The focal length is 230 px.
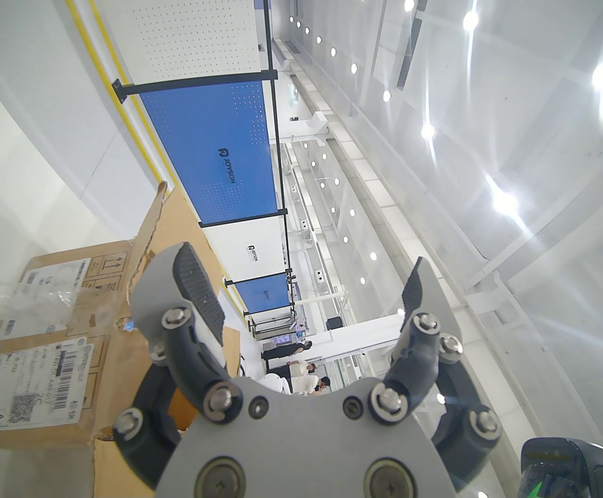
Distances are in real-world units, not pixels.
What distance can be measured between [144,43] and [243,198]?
142.1 centimetres

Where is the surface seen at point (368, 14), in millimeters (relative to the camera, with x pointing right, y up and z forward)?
(1557, 6041, 5373)

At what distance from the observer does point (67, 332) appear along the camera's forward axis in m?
0.23

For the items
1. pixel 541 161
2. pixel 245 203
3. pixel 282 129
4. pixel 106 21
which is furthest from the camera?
pixel 282 129

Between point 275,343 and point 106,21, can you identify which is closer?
point 106,21

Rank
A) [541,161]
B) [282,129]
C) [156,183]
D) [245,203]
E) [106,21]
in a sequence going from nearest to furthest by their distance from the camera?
[106,21] → [156,183] → [245,203] → [541,161] → [282,129]

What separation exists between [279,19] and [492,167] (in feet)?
31.87

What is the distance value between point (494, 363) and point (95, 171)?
6531mm

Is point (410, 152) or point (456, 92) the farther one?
point (410, 152)

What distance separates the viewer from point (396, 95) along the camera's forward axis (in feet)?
18.10

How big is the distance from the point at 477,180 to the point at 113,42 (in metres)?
5.46

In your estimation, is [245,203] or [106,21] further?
[245,203]

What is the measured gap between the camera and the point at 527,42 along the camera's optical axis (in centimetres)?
278.8

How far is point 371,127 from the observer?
6.65m

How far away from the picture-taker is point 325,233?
26.216ft

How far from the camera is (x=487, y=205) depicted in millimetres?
4197

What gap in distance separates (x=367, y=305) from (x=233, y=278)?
15.860 feet

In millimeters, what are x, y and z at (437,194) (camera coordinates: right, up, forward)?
(3058, 1290, 5222)

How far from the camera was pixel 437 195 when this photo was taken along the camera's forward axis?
5.21 meters

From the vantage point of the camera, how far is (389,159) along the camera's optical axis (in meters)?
6.31

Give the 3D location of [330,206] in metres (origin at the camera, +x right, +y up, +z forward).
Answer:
(0.865, 1.541, 8.225)

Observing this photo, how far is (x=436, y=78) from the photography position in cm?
444.0

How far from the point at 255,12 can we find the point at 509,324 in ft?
19.72
